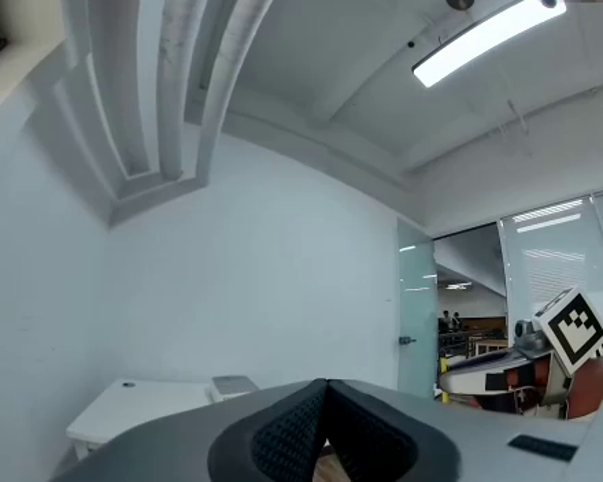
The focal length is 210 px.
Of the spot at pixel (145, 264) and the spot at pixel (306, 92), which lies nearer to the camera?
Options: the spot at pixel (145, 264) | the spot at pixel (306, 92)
the spot at pixel (145, 264)
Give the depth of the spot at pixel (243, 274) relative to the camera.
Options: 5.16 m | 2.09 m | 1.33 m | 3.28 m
1.33 m
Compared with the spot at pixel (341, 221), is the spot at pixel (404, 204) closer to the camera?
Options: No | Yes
No
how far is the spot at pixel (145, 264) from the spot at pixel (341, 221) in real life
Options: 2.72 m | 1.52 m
1.52 m
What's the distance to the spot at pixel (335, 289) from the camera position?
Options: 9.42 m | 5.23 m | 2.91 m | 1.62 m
1.62 m
